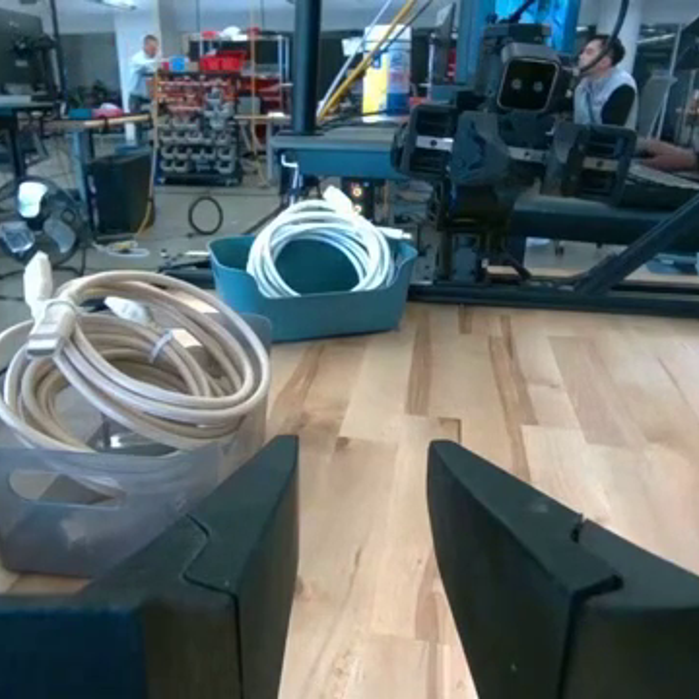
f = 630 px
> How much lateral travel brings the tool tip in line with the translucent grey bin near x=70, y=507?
left: 5.1 inches
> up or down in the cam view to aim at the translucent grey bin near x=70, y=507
down
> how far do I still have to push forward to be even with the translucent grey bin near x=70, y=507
6.8 inches
